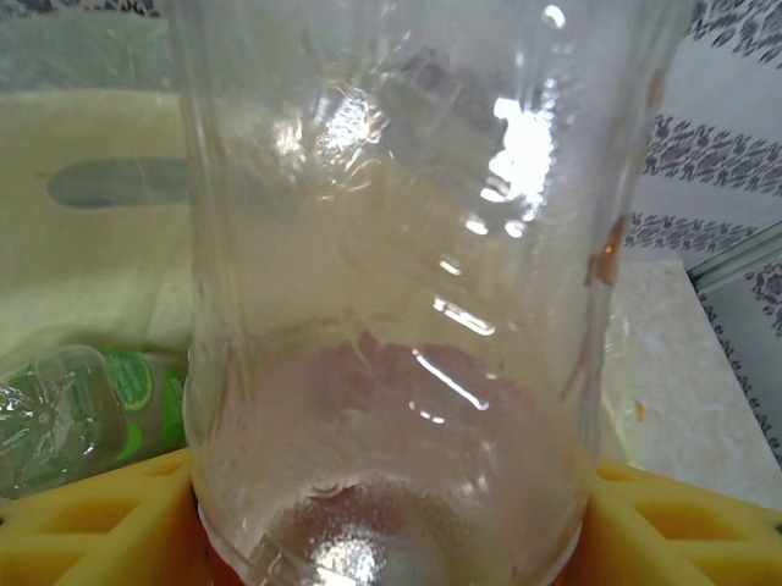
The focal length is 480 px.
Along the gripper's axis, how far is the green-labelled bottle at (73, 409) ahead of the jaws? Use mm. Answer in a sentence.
The fingertips would draw level with the green-labelled bottle at (73, 409) after a forward move of 99 mm.
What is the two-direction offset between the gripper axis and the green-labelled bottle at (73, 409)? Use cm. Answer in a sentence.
The alignment correction needed for the green-labelled bottle at (73, 409) in the gripper's own frame is 14.0 cm to the left and 6.7 cm down.
